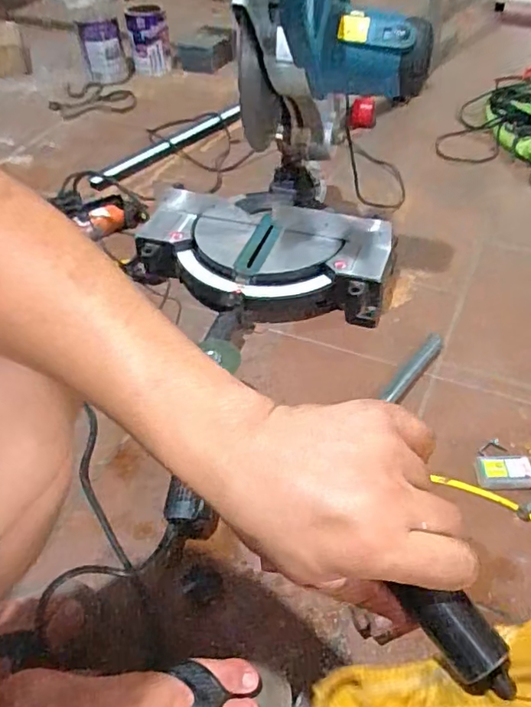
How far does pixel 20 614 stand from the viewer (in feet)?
1.97

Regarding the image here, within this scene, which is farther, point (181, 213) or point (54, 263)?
point (181, 213)

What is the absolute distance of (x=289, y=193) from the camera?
1161 millimetres

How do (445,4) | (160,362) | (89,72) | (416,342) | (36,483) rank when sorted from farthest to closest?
(445,4), (89,72), (416,342), (36,483), (160,362)

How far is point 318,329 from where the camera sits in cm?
99.5

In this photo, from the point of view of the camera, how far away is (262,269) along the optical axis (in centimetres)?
99.6

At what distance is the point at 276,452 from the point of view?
26.8 centimetres

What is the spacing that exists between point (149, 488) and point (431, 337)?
535 millimetres

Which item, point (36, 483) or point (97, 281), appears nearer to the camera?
point (97, 281)

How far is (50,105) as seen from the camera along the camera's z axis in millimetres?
1739

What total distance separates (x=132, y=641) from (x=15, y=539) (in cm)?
29.6

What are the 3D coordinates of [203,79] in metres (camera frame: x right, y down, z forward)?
(-0.185, -0.836, 1.871)

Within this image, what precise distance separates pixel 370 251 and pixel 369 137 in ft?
2.29

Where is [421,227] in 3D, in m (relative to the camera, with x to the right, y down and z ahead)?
(0.351, -0.271, 1.247)

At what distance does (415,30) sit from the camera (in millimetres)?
802

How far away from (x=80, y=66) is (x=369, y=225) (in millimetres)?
1290

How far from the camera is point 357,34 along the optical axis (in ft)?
2.73

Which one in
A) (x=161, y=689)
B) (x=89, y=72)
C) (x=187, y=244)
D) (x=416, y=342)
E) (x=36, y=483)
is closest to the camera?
(x=36, y=483)

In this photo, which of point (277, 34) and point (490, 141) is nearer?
point (277, 34)

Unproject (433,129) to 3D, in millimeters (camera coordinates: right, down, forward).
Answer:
(464, -596, 1562)

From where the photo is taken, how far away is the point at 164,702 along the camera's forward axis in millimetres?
462

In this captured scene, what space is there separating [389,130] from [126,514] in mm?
1302

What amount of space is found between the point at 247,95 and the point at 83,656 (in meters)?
0.86
